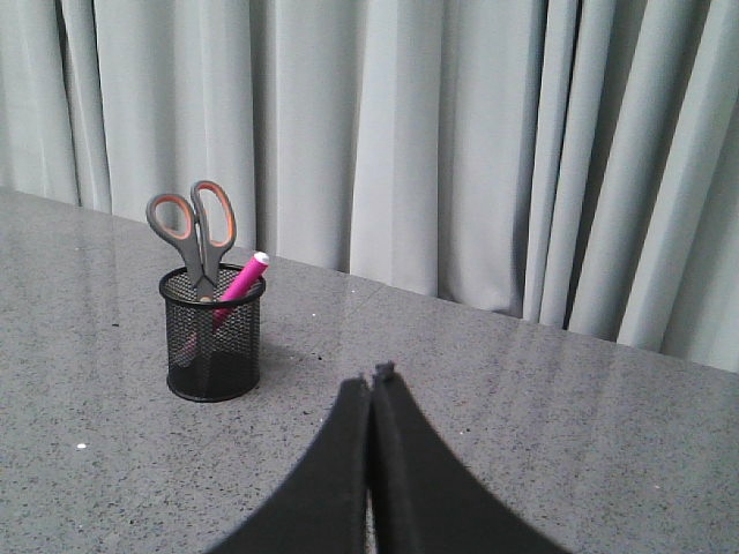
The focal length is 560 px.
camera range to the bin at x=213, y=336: 0.472 m
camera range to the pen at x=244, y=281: 0.517 m
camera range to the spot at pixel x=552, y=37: 0.617 m
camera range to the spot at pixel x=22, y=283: 0.669 m
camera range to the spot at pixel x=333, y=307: 0.687 m
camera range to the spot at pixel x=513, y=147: 0.662 m
